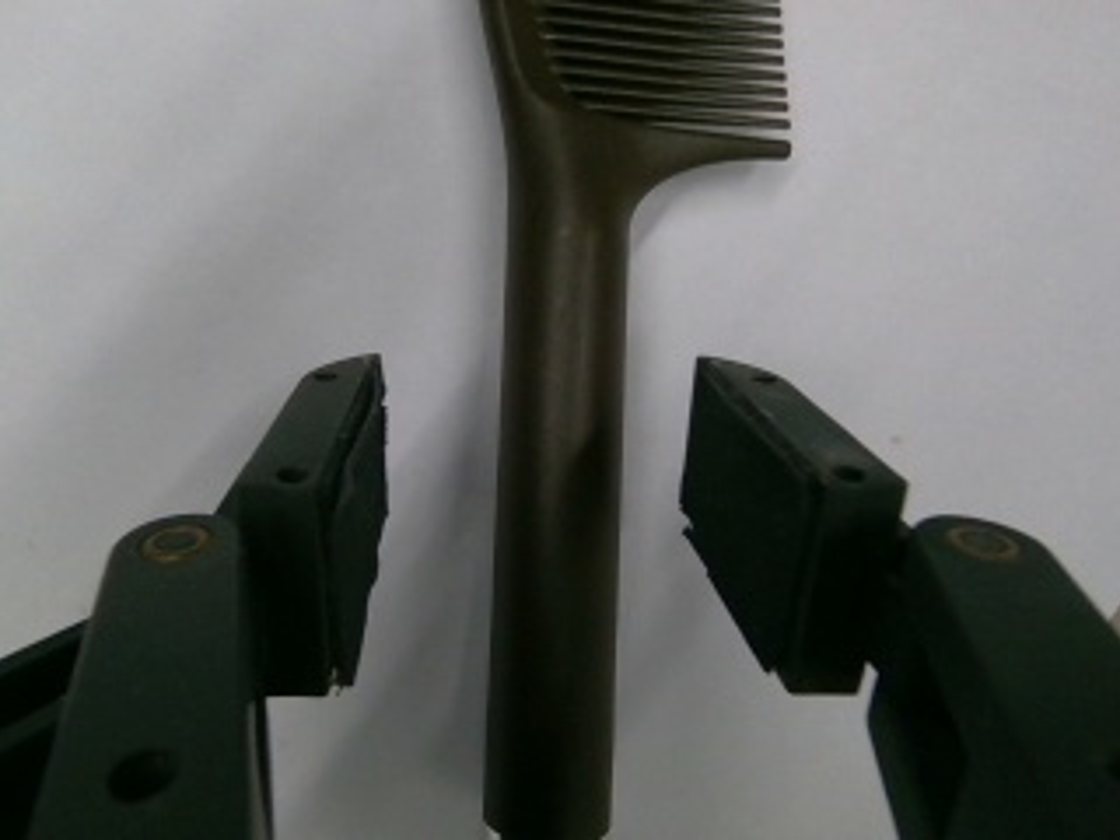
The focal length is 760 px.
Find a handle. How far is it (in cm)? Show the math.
Position in the image: (547, 754)
Endpoints: (497, 512), (616, 516)
Size in the image = sqrt((616 - 497)^2 + (516 - 512)^2) = 119 px
Physical size ≈ 1.8 cm
Distance from the camera = focal length * physical size / size in the image = 760 * 1.8 / 119 = 11.5 cm
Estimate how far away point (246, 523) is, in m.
0.073
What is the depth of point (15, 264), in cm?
12.1
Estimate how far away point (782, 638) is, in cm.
8.1
